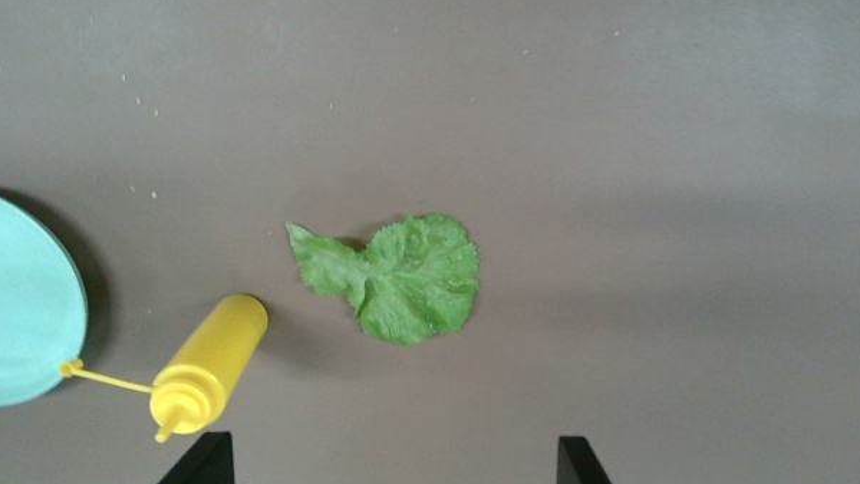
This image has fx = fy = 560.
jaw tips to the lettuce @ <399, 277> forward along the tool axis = 12 in
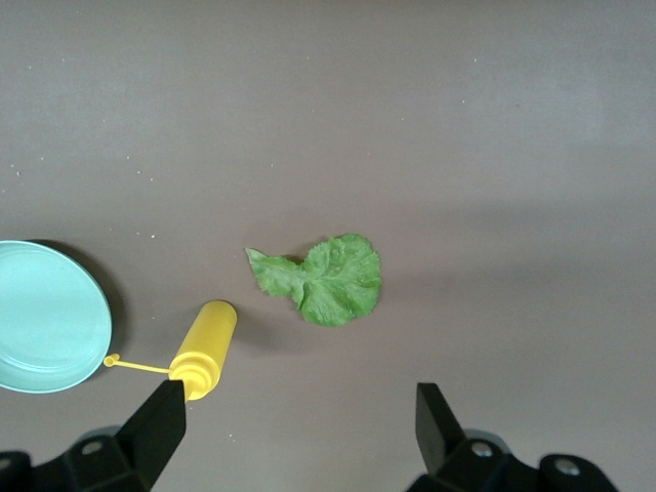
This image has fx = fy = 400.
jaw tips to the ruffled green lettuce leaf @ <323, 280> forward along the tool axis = 13 in
